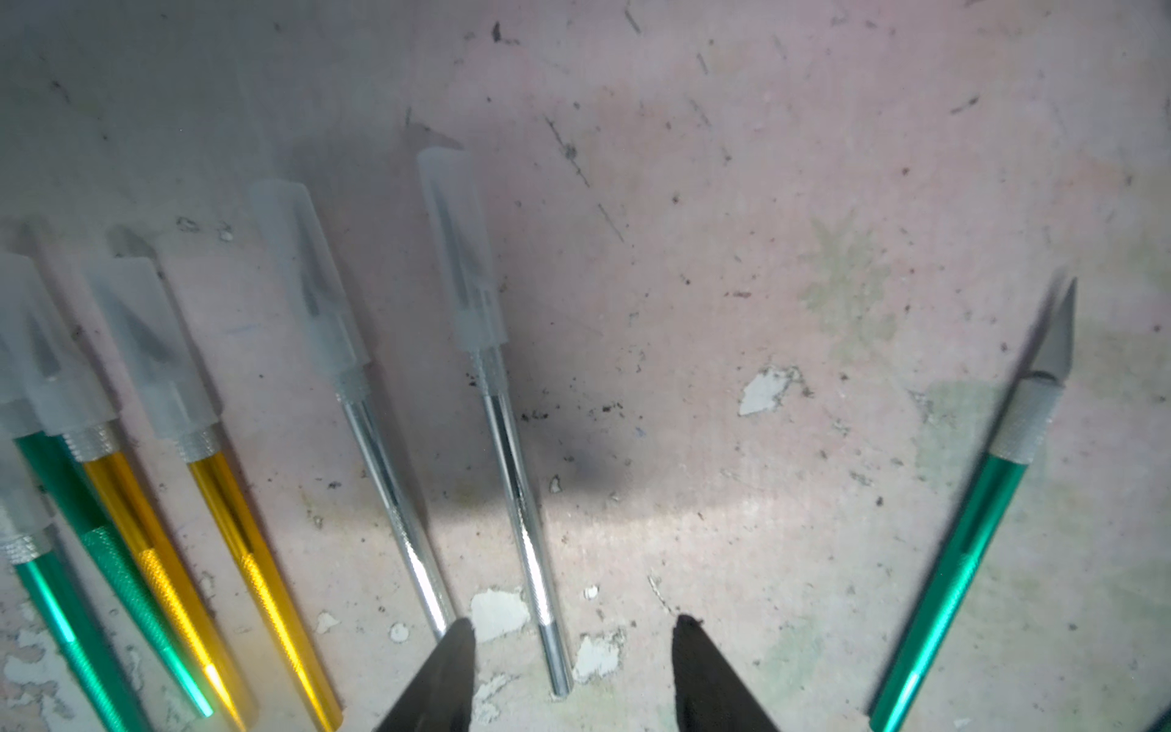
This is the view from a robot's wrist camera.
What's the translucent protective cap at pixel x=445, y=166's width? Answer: 1.2 cm
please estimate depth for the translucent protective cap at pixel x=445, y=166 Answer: 9.0 cm
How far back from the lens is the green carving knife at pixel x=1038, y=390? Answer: 10.5 cm
